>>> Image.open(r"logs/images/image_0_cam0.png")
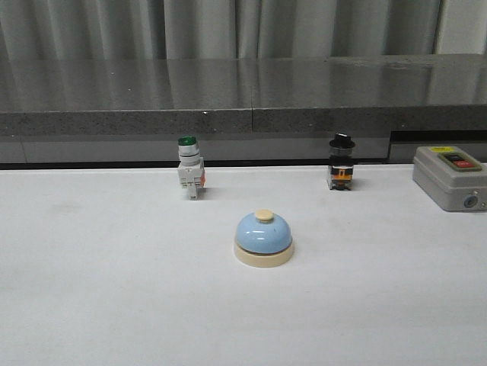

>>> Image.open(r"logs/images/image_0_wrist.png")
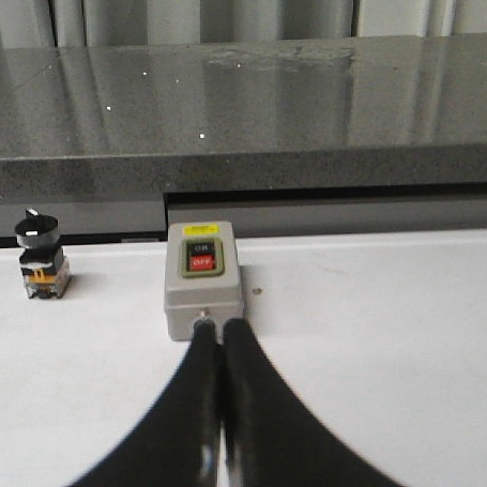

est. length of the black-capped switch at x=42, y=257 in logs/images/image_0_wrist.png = 7.5 centimeters
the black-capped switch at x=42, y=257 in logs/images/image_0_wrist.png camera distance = 43.6 centimeters
